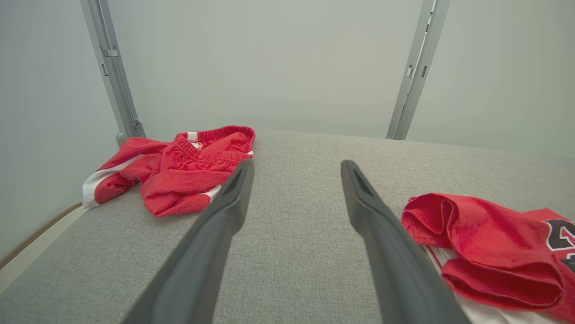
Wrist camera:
> What's nearer the camera in this picture, the jersey at (484, 238) or the surface at (473, 263)?
surface at (473, 263)
> What's nearer the camera in this picture, the surface at (342, 295) or the surface at (379, 147)?
surface at (342, 295)
> What's nearer the camera in this picture, the surface at (121, 148) or the surface at (135, 264)?
surface at (135, 264)
> What's nearer the camera in this picture, the surface at (462, 153) or the surface at (116, 82)?
surface at (462, 153)
> How far from the surface at (135, 264) is the jersey at (484, 238)? In millimetres, please. Number only.
367
> For the log: distance between the surface at (462, 153) and the surface at (473, 263)? In millimetres, please. Number only.
343
